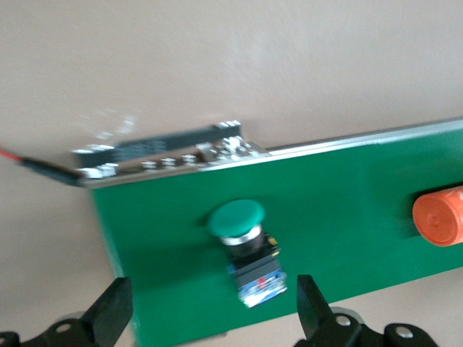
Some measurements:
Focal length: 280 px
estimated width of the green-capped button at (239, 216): 27 mm
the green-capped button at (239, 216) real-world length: 44 mm
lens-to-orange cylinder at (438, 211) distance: 236 mm
